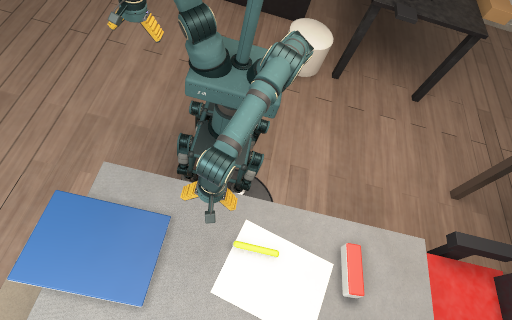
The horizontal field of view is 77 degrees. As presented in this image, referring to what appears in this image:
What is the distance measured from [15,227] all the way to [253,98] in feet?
5.445

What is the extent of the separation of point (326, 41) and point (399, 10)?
0.562 m

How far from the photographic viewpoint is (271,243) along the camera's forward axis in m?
1.177

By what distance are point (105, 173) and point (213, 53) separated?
590 millimetres

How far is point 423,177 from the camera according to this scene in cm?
244.9

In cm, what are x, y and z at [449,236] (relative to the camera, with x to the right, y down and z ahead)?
(83.6, 33.1, 140.1)

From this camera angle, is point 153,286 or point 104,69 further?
point 104,69

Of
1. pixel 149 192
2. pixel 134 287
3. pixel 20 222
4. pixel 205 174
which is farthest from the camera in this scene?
pixel 20 222

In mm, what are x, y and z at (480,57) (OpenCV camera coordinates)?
(2371, -1083, 3425)

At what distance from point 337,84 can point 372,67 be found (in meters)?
0.475

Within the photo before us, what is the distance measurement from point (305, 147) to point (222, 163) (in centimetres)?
173.1

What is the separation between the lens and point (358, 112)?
264.7 cm

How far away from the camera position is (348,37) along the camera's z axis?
3.118 m

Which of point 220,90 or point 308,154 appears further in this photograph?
point 308,154

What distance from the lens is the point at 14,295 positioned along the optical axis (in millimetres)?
1545

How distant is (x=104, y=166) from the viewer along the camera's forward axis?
1.193 metres

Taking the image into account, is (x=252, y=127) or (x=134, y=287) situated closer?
(x=252, y=127)

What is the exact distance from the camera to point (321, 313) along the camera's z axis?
109.6 centimetres

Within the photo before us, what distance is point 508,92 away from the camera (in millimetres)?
3218

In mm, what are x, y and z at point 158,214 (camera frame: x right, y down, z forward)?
(-341, 190, 1132)

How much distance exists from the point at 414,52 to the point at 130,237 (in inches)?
126.54

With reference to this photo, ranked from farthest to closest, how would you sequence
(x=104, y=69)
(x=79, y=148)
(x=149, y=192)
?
1. (x=104, y=69)
2. (x=79, y=148)
3. (x=149, y=192)

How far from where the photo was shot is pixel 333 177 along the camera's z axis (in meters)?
2.279
